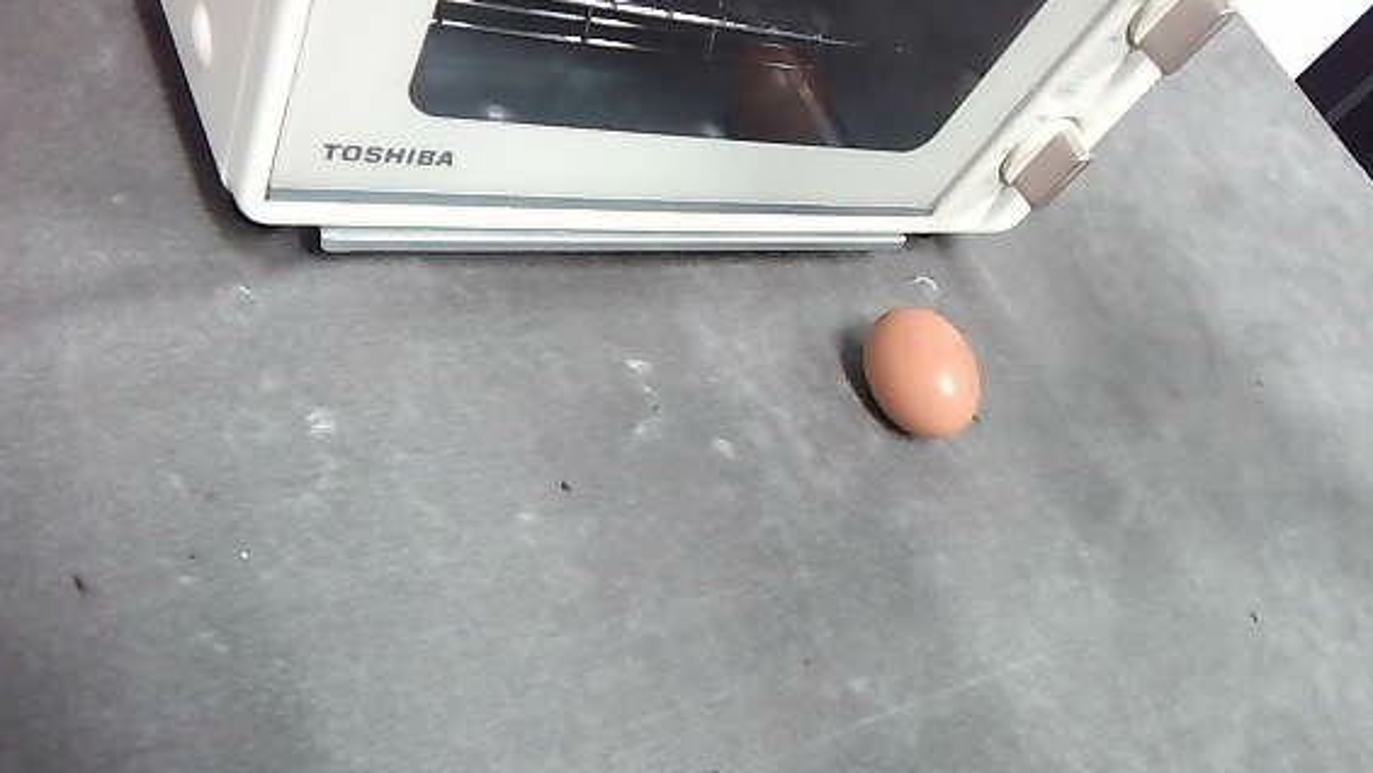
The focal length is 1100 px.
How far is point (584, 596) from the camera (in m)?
0.356
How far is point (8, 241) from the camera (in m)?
0.323
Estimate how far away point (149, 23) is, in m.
0.389
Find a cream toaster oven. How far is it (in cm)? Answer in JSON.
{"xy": [445, 103], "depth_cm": 32.6}
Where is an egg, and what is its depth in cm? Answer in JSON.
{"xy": [919, 368], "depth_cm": 45.2}
